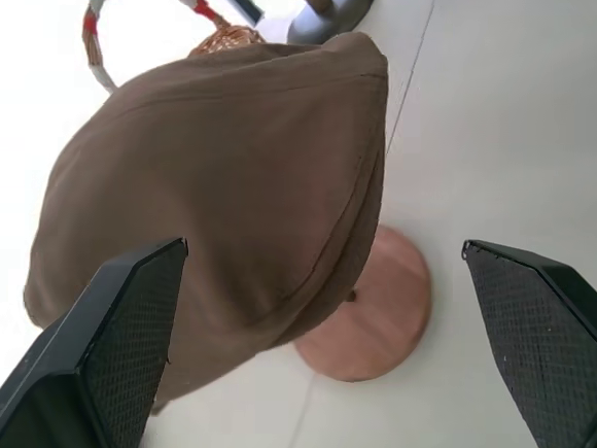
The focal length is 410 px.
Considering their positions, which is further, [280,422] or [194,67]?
[280,422]

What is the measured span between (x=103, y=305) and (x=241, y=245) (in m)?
0.067

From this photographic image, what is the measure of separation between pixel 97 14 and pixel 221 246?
43.6cm

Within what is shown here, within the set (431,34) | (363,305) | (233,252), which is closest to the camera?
(233,252)

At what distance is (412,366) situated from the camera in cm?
30.0

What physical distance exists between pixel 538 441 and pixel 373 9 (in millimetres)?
562

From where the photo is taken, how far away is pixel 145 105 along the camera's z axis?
0.506ft

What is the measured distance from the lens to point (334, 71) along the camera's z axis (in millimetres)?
153

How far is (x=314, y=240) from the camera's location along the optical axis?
133mm

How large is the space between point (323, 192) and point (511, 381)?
78 mm

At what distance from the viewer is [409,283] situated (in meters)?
0.321

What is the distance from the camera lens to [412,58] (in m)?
0.448

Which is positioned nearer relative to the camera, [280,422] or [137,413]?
[137,413]

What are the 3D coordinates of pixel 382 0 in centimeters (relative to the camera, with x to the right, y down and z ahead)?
(11.0, -29.3, 52.9)

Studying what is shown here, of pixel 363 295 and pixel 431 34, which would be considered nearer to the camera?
pixel 363 295

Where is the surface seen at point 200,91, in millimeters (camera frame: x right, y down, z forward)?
(-37, -50, 153)

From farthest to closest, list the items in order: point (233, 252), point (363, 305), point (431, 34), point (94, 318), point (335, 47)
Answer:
point (431, 34), point (363, 305), point (335, 47), point (233, 252), point (94, 318)

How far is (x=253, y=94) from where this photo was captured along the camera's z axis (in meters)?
0.147

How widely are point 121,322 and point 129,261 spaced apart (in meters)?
0.015

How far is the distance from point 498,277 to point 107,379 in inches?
3.13

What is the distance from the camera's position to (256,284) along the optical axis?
12.9cm

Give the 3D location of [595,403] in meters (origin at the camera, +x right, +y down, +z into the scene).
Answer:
(0.045, 0.027, 0.062)

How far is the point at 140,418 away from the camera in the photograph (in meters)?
0.073
